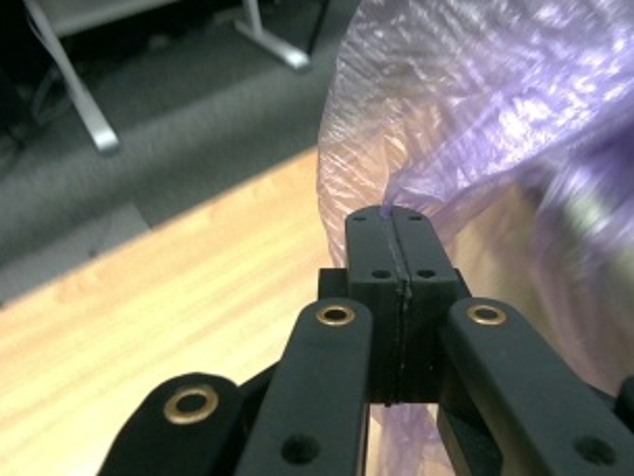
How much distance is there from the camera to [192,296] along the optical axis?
1.054 feet

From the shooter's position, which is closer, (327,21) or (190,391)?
(190,391)

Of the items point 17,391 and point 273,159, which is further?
point 273,159

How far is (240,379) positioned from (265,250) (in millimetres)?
101

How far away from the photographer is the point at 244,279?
0.327m

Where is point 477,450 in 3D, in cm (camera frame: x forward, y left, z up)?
(6.9, -2.5, -3.3)

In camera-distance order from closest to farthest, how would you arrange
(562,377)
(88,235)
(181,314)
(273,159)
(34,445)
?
1. (562,377)
2. (34,445)
3. (181,314)
4. (88,235)
5. (273,159)

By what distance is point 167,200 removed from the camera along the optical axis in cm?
133.0

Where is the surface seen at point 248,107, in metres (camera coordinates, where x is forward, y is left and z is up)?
(1.607, 0.238, 0.461)

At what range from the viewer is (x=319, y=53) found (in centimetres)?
182.5

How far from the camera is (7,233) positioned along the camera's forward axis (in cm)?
129.0

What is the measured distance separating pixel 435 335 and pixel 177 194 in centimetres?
133.7

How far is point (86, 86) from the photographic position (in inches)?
69.05

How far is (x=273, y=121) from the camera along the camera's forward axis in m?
1.545

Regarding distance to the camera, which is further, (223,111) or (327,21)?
(327,21)

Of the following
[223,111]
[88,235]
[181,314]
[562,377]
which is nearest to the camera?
[562,377]

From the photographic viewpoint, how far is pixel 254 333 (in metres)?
0.298

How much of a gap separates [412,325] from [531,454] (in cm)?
3.8

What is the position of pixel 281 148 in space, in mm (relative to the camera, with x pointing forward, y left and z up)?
(1451, 110, 285)

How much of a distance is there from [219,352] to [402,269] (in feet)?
0.739

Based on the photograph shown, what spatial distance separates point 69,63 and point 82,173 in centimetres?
44.6

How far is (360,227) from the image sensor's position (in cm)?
11.7

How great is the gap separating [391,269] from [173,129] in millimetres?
1585
